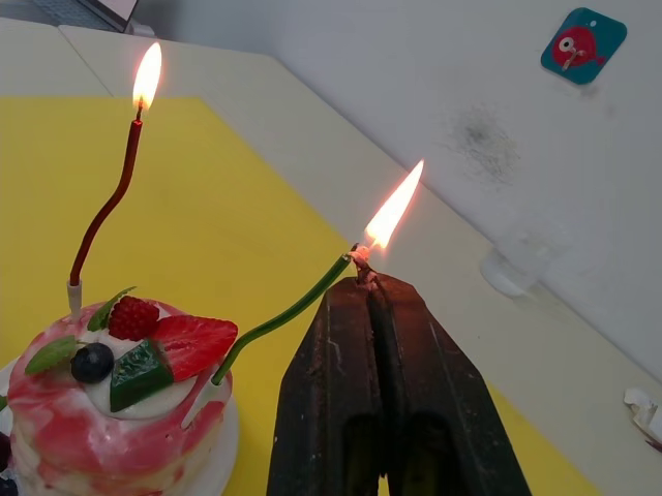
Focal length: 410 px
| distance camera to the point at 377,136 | 0.802 metres |
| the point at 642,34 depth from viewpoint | 0.534 metres |
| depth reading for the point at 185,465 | 0.160 metres |
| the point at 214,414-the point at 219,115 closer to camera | the point at 214,414 |
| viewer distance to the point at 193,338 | 0.158 metres |
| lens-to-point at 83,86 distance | 0.480 metres |
